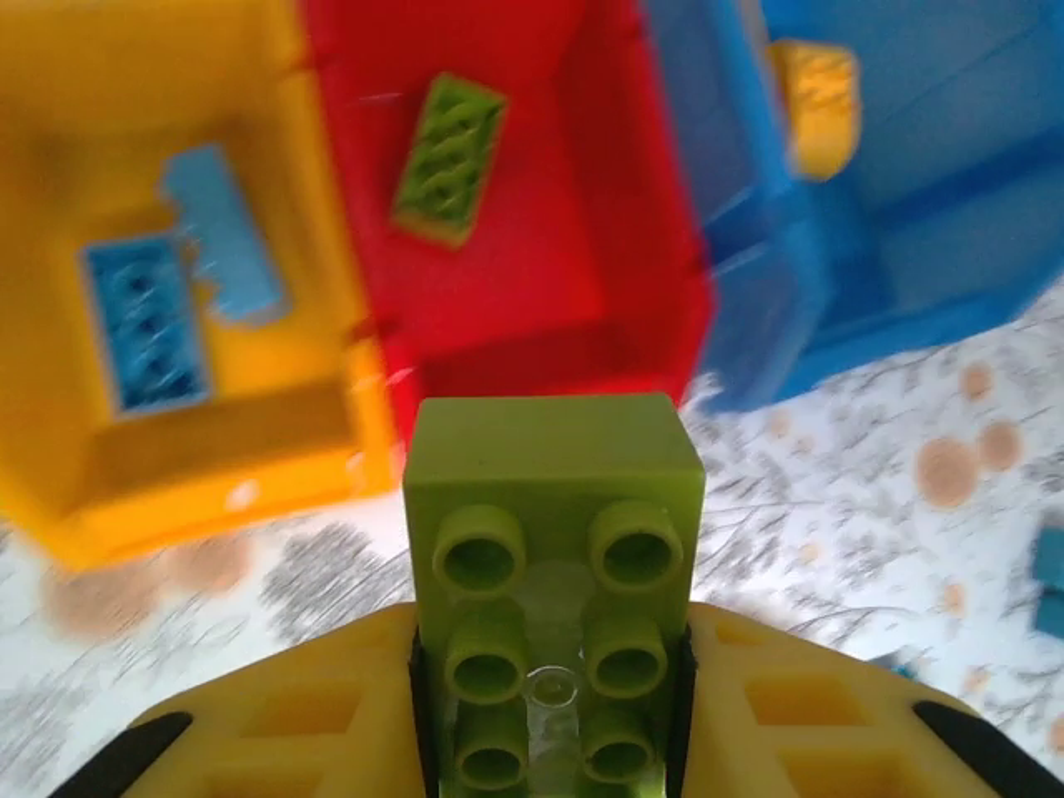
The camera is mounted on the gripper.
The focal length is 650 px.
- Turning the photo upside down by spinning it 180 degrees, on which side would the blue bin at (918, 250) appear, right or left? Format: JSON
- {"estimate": "left"}
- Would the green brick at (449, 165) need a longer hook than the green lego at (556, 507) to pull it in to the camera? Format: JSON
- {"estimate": "yes"}
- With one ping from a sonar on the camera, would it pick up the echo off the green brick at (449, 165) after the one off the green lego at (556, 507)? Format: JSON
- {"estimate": "yes"}
